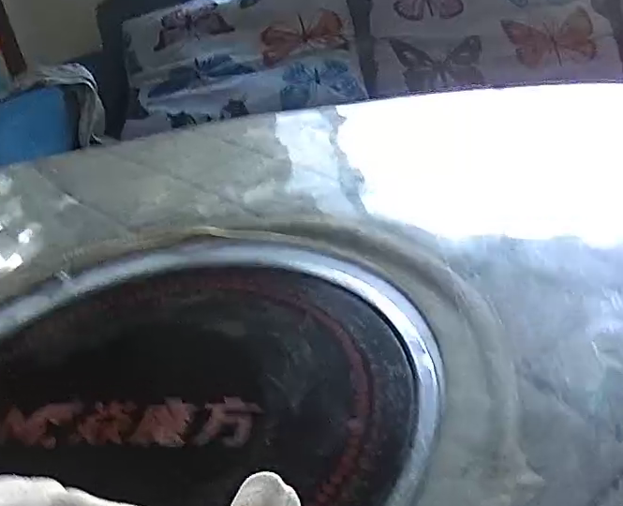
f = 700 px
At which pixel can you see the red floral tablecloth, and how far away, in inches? This photo doesn't show any red floral tablecloth.
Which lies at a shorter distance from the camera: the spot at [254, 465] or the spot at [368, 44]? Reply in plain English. Between the spot at [368, 44] and the spot at [254, 465], the nearer to the camera turns out to be the spot at [254, 465].
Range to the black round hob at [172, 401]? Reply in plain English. The black round hob at [172, 401] appears at a camera distance of 10.4 inches.
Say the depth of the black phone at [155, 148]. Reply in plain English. There isn't a black phone in this view.
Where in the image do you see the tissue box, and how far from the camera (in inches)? No tissue box in view, so I can't say.
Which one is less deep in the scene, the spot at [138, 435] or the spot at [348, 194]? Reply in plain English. Of the spot at [138, 435] and the spot at [348, 194], the lower depth value goes to the spot at [138, 435].
